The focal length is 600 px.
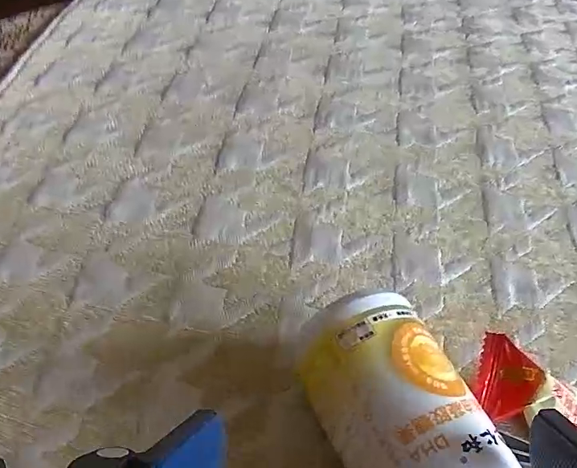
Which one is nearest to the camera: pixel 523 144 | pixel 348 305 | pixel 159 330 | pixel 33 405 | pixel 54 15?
pixel 348 305

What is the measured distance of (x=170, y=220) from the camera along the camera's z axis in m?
0.266

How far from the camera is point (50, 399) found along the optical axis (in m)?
0.206

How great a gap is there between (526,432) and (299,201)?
5.64 inches

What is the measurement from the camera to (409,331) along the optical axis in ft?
0.584

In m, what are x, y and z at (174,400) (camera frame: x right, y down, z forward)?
(-0.042, 0.058, 0.208)

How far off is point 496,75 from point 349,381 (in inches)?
10.23

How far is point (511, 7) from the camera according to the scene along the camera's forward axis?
427 millimetres

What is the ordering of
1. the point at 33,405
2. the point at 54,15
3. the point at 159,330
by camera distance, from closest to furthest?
the point at 33,405 < the point at 159,330 < the point at 54,15

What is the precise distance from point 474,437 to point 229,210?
0.155m

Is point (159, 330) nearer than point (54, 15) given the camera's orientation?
Yes

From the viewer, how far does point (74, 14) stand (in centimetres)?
39.5

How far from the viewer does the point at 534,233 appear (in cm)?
26.6

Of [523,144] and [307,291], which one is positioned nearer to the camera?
[307,291]

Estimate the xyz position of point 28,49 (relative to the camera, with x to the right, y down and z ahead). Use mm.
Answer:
(-177, -124, 366)

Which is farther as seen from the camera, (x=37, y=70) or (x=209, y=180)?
(x=37, y=70)

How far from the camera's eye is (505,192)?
28.4 cm

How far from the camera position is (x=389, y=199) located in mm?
277

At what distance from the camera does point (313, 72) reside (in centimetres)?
34.7

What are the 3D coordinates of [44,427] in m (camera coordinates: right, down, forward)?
(-0.090, 0.068, 0.198)

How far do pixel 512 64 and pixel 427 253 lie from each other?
0.185m

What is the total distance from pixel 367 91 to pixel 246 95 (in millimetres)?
69

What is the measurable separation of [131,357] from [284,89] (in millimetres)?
180
